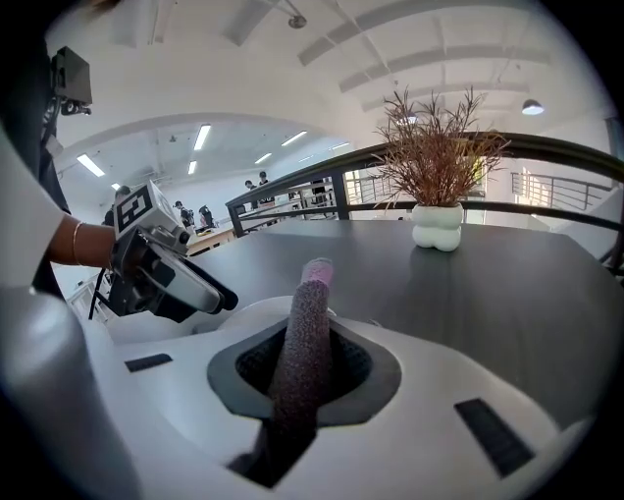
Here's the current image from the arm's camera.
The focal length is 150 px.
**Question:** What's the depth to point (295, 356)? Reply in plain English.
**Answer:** Measured from the camera, point (295, 356) is 0.076 m away.

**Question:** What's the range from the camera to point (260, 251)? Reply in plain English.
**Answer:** Looking through the camera, point (260, 251) is about 0.439 m away.

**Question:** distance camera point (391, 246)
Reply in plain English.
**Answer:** From where the picture was taken, point (391, 246) is about 0.290 m away.

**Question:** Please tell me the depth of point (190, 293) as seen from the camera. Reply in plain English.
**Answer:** Point (190, 293) appears at a camera distance of 0.113 m.

